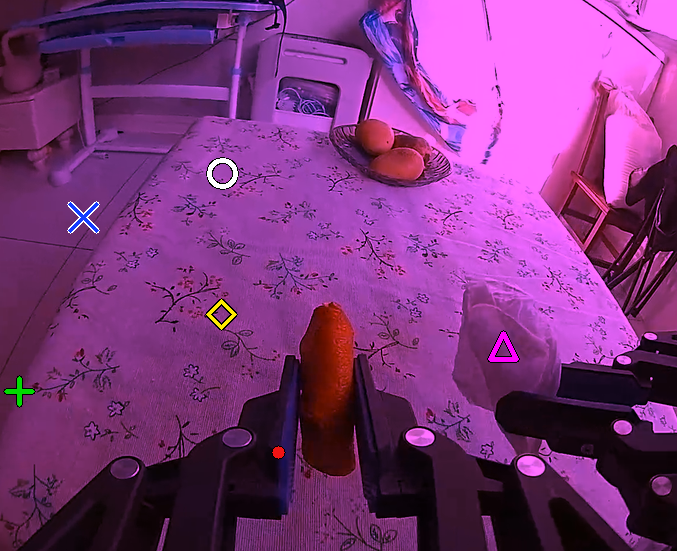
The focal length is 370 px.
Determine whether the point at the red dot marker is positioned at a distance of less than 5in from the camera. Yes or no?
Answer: Yes
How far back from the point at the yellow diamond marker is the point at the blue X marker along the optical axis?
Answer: It's 26.1in farther away.
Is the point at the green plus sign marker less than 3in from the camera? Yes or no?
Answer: No
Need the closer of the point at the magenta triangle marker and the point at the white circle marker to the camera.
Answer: The point at the magenta triangle marker, it seems.
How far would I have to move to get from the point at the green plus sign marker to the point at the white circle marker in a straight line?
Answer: They're about 10.4in apart.
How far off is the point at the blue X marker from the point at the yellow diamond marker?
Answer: Straight line: 37.8in.
